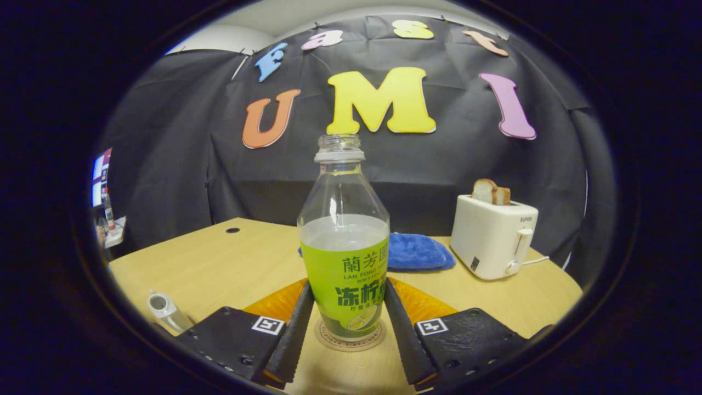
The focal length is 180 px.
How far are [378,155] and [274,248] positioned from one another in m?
0.437

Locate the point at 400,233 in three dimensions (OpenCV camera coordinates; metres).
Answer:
(0.131, 0.100, 0.470)

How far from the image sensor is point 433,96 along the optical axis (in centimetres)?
43.8

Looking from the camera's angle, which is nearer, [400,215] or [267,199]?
[400,215]

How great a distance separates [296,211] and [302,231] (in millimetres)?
575

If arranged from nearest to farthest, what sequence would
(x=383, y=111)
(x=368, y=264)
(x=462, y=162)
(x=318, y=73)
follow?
1. (x=368, y=264)
2. (x=462, y=162)
3. (x=383, y=111)
4. (x=318, y=73)

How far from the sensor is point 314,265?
10.1 centimetres

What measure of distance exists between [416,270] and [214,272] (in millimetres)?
448

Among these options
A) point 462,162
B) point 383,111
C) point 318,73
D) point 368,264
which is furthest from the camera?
point 318,73

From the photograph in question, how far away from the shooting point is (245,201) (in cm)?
73.5

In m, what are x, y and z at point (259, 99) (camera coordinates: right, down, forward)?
(-0.503, -0.624, 0.681)

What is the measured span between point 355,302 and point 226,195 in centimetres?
97.5

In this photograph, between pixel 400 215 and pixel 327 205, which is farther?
pixel 400 215

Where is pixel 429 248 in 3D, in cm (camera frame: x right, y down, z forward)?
(18.1, 12.4, 37.7)

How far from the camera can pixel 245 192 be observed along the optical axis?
72.6cm

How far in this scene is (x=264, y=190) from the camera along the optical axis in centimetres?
68.4

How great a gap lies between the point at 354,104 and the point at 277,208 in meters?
0.542

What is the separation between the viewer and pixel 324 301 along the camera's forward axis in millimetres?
106

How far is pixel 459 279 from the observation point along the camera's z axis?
0.278 m

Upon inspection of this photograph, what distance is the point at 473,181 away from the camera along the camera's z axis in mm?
431

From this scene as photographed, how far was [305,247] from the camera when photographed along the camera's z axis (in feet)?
0.337

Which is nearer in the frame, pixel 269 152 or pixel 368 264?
pixel 368 264

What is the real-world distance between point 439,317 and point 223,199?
1064 mm
